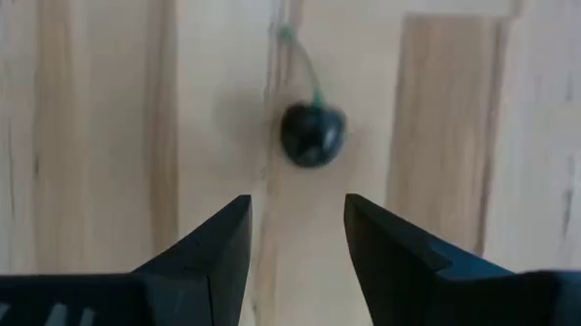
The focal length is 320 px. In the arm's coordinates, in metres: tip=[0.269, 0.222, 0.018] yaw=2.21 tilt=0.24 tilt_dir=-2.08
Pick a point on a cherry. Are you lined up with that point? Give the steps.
Cherry: pixel (313, 135)
Going straight down, the gripper lands at: (302, 193)
Offset right in the picture ≈ 0.003 m
Offset up in the picture ≈ 0.025 m
Picture right, in the arm's axes = (cos(yaw), sin(yaw)) = (cos(2.21), sin(2.21)) = (-0.597, 0.803)
Picture up, in the arm's axes = (-sin(yaw), cos(yaw)) = (-0.803, -0.597)
Move = offset right · picture right + offset up · picture up = 0.003 · (-0.597, 0.803) + 0.025 · (-0.803, -0.597) = (-0.022, -0.013) m
Goal = tip + move = (0.269, 0.222) + (-0.022, -0.013) = (0.247, 0.209) m
Distance to move = √((-0.022)² + (-0.013)²) = 0.026 m
Lined up (within 0.02 m)? 0.026 ≥ 0.02, so no
